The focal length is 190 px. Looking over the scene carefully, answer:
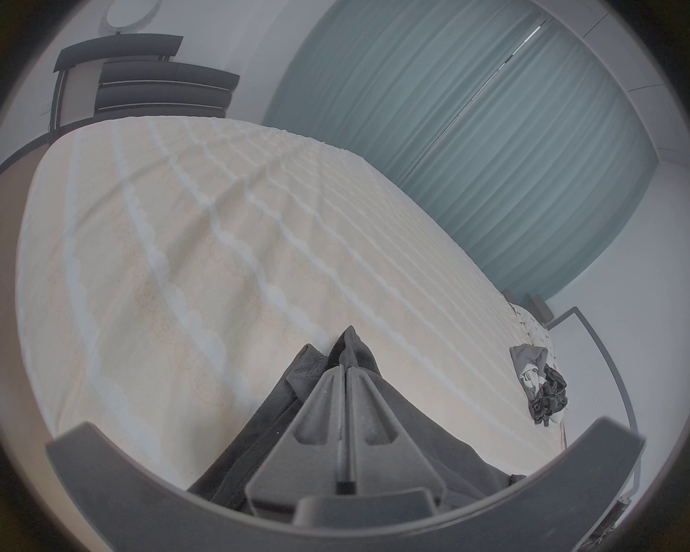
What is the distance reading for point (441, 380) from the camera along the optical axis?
0.220m

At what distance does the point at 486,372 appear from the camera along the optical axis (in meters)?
0.306

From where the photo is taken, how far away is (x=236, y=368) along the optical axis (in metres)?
0.111

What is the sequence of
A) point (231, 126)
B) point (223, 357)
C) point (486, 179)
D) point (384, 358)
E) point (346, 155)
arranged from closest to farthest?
point (223, 357)
point (384, 358)
point (231, 126)
point (346, 155)
point (486, 179)

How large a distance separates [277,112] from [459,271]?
2.209 m

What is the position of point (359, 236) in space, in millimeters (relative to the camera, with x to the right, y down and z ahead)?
(29, -74, 342)

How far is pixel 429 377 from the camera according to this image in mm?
212

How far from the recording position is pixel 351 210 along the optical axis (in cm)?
40.3

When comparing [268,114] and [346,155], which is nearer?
[346,155]

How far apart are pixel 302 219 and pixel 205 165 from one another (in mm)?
184

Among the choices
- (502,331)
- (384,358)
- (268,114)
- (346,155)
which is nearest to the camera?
(384,358)

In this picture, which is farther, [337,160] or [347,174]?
[337,160]

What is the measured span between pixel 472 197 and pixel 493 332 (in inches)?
45.69

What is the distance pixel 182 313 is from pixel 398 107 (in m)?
1.730

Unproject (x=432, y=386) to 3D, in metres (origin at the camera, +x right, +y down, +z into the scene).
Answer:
(0.114, 0.142, 0.205)

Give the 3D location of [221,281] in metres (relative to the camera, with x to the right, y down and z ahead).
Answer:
(-0.103, 0.005, 0.141)

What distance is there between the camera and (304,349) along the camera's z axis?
0.149 meters

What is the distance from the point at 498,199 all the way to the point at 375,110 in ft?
3.879

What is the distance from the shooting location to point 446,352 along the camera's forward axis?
0.270 meters

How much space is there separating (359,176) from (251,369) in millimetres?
746

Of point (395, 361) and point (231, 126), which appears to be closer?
point (395, 361)

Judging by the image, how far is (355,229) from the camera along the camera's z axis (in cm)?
35.5

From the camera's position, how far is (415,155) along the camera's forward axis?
1.225 meters
